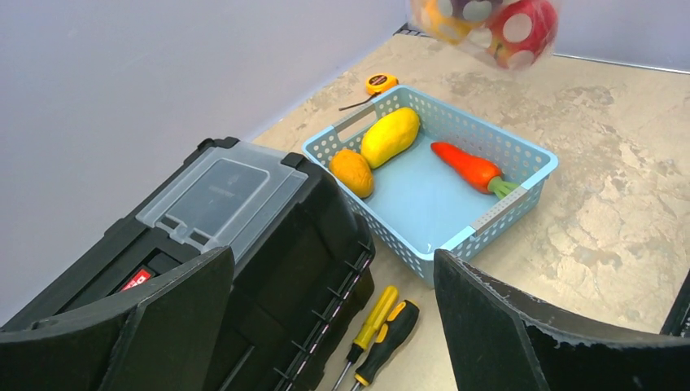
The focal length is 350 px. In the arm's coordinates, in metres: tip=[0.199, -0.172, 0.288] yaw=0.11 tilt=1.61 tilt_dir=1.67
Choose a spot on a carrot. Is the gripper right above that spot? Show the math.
Carrot: at (482, 174)
Spot straight below the gripper: below the image
Gap right in the image ~ 0.131 m
Gap up in the image ~ 0.270 m
Image right, in the arm's axes = (cos(yaw), sin(yaw)) = (cos(0.11), sin(0.11)) = (0.994, 0.110)
Image up, in the arm's axes = (-sin(yaw), cos(yaw)) = (-0.110, 0.994)
Move = gap right * image right + gap up * image up = 0.131 * (0.994, 0.110) + 0.270 * (-0.110, 0.994) = (0.101, 0.283) m
Target = tip + move = (0.199, -0.172) + (0.101, 0.283) = (0.300, 0.111) m
Length of the move = sqrt(0.101**2 + 0.283**2) = 0.300 m
Lined up (within 0.02 m)? 0.300 >= 0.02, so no
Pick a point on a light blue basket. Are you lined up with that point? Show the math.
Light blue basket: at (427, 213)
Spot straight below the gripper: below the image
Gap right in the image ~ 0.049 m
Gap up in the image ~ 0.247 m
Image right, in the arm's axes = (cos(yaw), sin(yaw)) = (cos(0.11), sin(0.11)) = (0.994, 0.110)
Image up, in the arm's axes = (-sin(yaw), cos(yaw)) = (-0.110, 0.994)
Move = gap right * image right + gap up * image up = 0.049 * (0.994, 0.110) + 0.247 * (-0.110, 0.994) = (0.022, 0.251) m
Target = tip + move = (0.199, -0.172) + (0.022, 0.251) = (0.221, 0.079) m
Length of the move = sqrt(0.022**2 + 0.251**2) = 0.252 m
Lined up (within 0.02 m)? 0.252 >= 0.02, so no
